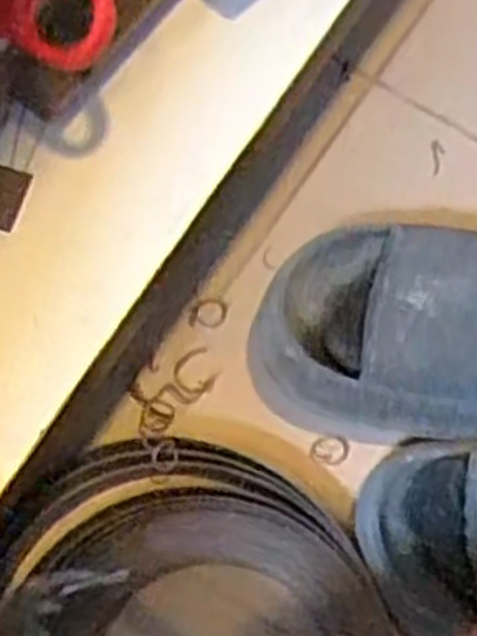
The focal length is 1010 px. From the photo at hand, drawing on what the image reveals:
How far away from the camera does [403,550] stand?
499 mm

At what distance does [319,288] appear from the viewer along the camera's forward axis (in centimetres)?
55.0

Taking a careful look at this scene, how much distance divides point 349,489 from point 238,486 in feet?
0.21

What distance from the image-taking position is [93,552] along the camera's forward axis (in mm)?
519

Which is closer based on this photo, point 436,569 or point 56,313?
point 56,313

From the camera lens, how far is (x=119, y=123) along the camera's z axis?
18.40 inches

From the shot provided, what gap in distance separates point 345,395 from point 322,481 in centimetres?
6.2

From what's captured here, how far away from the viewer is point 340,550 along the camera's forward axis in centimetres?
51.0

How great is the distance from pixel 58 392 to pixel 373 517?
176 mm

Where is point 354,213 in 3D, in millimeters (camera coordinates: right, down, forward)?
(67, -59, 600)

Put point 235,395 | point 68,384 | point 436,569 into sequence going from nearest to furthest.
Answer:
point 68,384 → point 436,569 → point 235,395

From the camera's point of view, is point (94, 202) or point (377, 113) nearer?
point (94, 202)

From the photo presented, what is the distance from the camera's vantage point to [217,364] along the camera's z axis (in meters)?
0.57

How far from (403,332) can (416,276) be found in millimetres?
33

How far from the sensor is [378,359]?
1.631ft

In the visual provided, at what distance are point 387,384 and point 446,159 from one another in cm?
16.6

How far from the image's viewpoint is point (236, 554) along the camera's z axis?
0.52 meters

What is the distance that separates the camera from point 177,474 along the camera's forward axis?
1.724 ft

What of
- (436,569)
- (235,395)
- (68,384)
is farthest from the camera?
(235,395)

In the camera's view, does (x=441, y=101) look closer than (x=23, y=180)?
No

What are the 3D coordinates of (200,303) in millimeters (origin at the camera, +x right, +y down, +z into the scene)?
(-21, -8, 580)

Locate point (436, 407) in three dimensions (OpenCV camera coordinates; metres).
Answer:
(0.100, 0.045, 0.507)
